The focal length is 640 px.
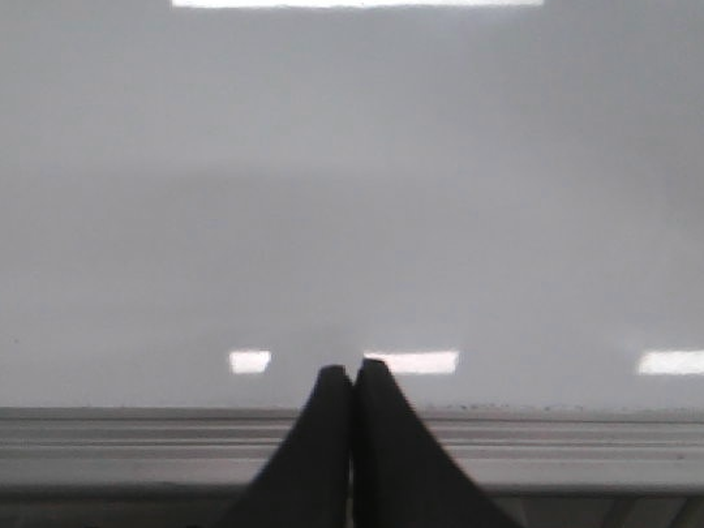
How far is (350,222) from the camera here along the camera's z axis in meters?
0.225

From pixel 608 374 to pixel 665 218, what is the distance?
0.061 m

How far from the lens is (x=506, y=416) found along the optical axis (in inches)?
8.54

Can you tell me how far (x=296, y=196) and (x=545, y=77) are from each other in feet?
0.329

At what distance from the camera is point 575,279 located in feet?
0.743

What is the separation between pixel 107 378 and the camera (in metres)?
0.219

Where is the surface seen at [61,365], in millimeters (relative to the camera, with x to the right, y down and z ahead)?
(-97, 34, 218)

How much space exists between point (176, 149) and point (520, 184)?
0.403ft

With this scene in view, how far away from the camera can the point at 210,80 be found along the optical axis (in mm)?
225

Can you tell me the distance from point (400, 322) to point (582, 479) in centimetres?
7.7

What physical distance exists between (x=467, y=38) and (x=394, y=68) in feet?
0.095

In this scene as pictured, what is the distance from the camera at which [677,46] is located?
9.16 inches

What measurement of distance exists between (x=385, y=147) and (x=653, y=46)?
0.106 metres

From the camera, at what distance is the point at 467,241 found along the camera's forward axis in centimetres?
22.5

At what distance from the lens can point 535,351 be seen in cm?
22.1

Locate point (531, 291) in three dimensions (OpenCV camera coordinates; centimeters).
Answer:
(6.3, 1.0, 22.5)

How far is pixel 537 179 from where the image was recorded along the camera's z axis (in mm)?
228

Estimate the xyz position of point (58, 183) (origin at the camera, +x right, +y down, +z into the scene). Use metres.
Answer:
(-0.101, -0.028, 0.222)
